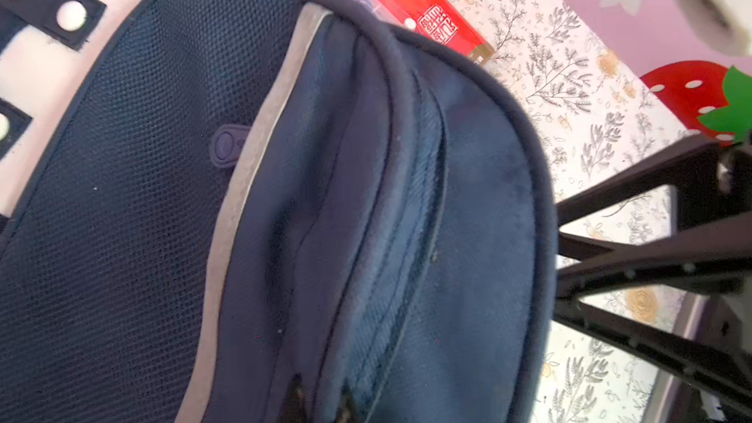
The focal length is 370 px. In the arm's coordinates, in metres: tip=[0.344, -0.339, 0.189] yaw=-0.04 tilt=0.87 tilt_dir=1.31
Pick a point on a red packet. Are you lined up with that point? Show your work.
Red packet: pixel (413, 1)
Where the gripper would land if lowered straight down: (317, 395)
Gap right in the image ≈ 0.147 m
Gap up in the image ≈ 0.313 m
Image right, in the arm's axes = (cos(yaw), sin(yaw)) = (cos(-0.04), sin(-0.04)) = (0.999, -0.040)
Image up, in the arm's axes = (-sin(yaw), cos(yaw)) = (0.040, 0.999)
Move = gap right · image right + gap up · image up = 0.147 · (0.999, -0.040) + 0.313 · (0.040, 0.999) = (0.159, 0.307) m
Goal = tip + move = (0.344, -0.339) + (0.159, 0.307) = (0.503, -0.032) m
Length of the move = √(0.159² + 0.307²) = 0.346 m
Lined up (within 0.02 m)? 0.346 ≥ 0.02, so no
